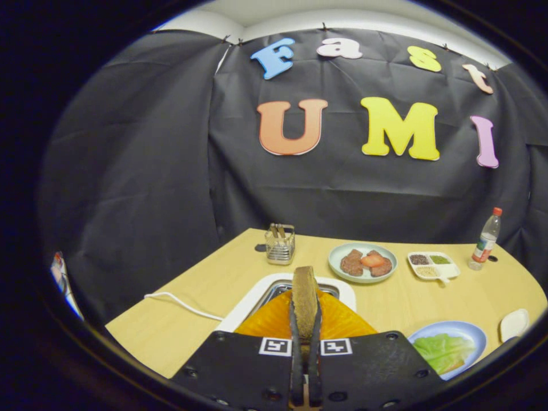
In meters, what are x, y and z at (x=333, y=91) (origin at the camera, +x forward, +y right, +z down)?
(0.642, 0.232, -0.595)

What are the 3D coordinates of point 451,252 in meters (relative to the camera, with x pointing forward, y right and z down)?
(0.381, 0.587, 0.188)

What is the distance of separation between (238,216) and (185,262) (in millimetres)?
386

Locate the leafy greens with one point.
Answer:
[444,351]

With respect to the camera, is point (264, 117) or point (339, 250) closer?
point (339, 250)

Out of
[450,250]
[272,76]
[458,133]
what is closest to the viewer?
[450,250]

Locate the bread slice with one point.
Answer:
(305, 297)

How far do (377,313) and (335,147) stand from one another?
691 mm

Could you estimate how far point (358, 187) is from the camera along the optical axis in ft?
2.265

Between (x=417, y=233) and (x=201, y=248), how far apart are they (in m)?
1.020

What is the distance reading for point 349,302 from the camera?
5.92 inches

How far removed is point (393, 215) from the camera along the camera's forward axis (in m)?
0.649

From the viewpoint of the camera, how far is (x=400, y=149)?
589mm

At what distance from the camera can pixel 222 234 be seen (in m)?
0.963

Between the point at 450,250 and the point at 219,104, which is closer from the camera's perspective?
the point at 450,250

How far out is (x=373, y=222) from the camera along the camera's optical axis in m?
0.690

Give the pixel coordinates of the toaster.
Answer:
(250, 302)

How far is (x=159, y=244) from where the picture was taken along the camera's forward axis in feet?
2.143

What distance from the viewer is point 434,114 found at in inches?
18.38

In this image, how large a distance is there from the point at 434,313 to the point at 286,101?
40.27 inches
